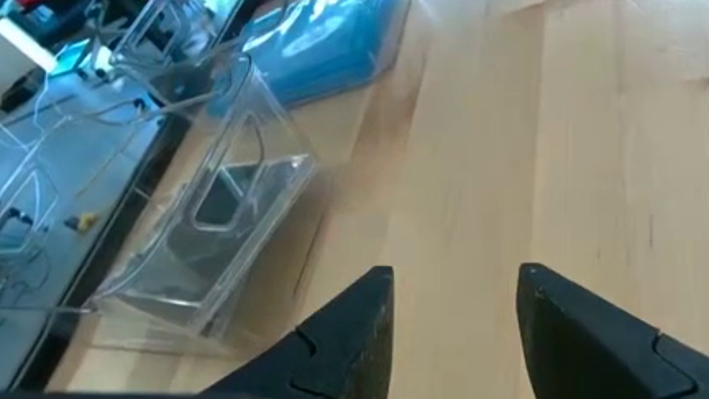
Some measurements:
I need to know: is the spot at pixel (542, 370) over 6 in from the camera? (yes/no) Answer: no
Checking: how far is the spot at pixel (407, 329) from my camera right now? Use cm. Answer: 28.3 cm
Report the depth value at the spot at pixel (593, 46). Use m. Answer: 0.336 m
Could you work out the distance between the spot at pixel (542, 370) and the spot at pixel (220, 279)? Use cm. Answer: 25.7 cm
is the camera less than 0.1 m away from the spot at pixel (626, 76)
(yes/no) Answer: no
